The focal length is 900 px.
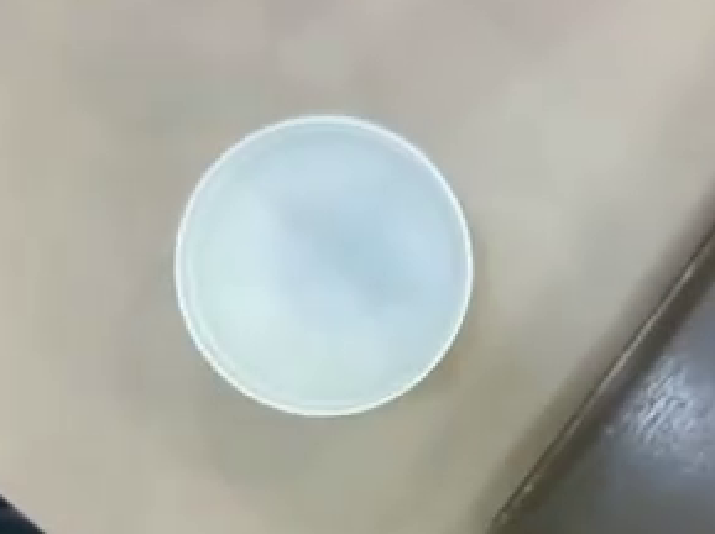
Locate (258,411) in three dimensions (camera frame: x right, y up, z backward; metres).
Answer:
(-0.043, -0.062, -0.383)

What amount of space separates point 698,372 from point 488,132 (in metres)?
0.13

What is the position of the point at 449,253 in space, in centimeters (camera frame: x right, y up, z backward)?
(3.7, 0.6, -36.5)

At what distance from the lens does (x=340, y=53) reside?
0.38 m

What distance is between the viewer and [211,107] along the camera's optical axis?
38.8 centimetres

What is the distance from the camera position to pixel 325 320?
37.8 centimetres

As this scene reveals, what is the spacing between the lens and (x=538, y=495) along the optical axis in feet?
1.19

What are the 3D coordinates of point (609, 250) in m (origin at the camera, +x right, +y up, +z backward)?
(0.105, 0.008, -0.365)

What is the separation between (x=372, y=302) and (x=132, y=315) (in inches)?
4.26

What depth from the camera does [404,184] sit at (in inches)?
14.53

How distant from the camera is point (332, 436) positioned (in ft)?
1.25

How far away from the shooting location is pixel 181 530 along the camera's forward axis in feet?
1.28

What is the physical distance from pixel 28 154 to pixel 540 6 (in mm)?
240

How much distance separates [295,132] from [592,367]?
15.6 cm

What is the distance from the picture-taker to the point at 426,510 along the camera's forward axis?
37.5 cm

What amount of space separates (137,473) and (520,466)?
0.17 m

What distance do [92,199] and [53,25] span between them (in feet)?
0.28

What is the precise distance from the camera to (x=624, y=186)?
365mm
